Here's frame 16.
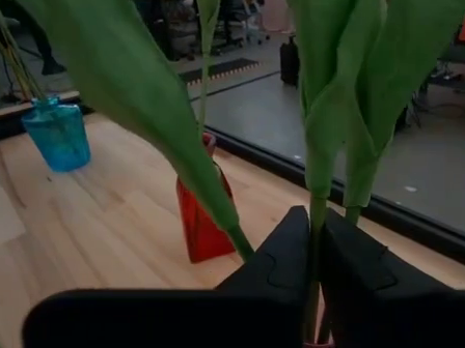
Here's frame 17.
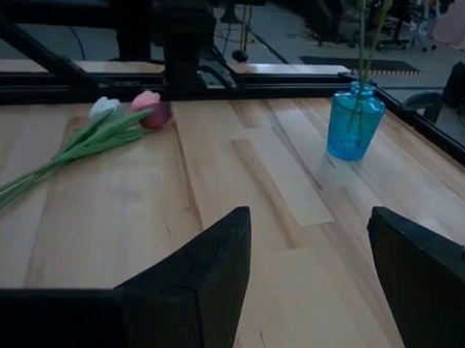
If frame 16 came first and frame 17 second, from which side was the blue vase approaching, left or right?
left
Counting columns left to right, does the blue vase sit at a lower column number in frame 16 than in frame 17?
yes
